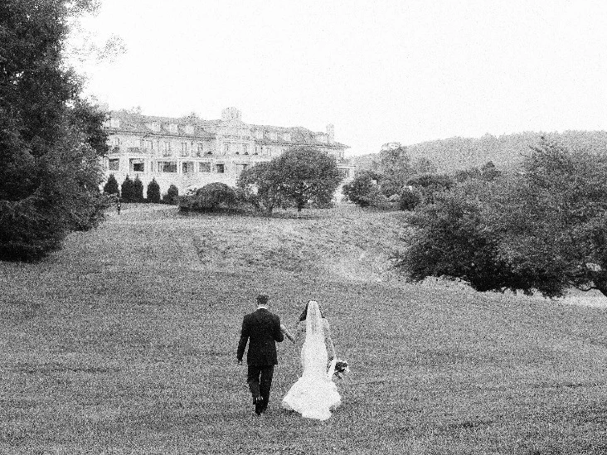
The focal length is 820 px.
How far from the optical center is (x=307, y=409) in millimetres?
13616

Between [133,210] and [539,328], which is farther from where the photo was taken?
[133,210]

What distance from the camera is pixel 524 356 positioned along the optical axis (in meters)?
20.5

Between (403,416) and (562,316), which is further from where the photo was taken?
(562,316)

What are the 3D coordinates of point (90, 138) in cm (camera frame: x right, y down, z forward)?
(-1210, -505, 4693)

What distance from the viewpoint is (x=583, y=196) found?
39.2 meters

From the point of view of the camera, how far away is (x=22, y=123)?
30.4 metres

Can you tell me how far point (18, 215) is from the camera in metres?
30.0

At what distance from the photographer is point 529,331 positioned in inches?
994

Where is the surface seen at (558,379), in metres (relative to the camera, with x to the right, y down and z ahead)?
(5.35, 3.18, 17.23)

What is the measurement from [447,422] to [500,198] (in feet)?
102

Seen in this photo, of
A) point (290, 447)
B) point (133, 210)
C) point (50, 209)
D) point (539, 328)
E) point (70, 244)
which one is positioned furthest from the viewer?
point (133, 210)

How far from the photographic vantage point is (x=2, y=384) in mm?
16411

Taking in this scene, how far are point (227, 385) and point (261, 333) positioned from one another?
10.9 ft

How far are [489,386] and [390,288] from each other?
52.5 ft

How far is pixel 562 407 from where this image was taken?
561 inches

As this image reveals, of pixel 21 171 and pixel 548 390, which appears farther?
pixel 21 171

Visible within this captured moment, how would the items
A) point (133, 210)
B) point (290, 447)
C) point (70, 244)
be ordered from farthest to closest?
point (133, 210), point (70, 244), point (290, 447)

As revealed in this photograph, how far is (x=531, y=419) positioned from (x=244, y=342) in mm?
4875

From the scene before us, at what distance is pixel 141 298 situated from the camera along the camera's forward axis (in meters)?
27.4

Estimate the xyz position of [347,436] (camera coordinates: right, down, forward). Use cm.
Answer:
(66, 316, 1253)

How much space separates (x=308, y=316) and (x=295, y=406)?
1.50m

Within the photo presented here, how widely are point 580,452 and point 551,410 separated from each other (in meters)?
2.31
